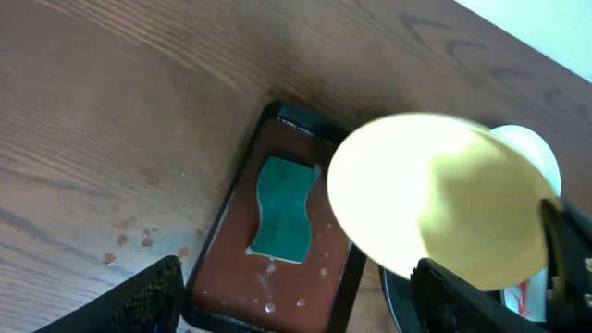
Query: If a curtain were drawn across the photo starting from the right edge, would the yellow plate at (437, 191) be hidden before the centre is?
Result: Yes
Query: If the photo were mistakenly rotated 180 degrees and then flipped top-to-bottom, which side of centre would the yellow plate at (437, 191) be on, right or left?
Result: Left
